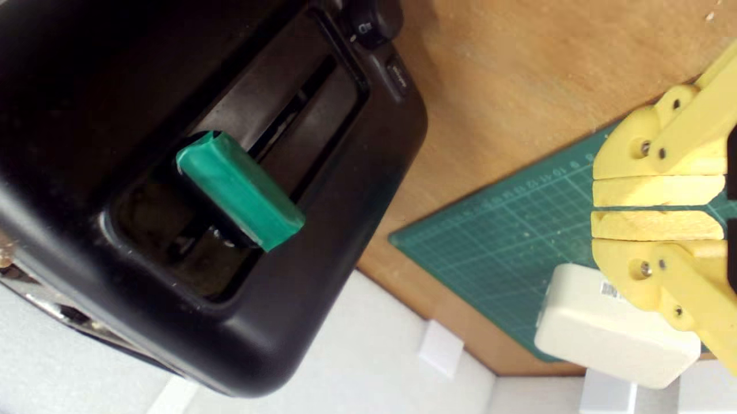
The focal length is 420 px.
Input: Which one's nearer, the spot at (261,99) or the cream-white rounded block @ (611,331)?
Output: the spot at (261,99)
